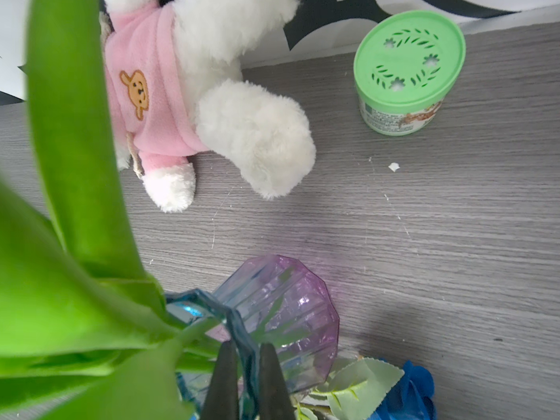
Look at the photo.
the green jar measured width: 0.07 m
measured depth of the green jar: 0.18 m
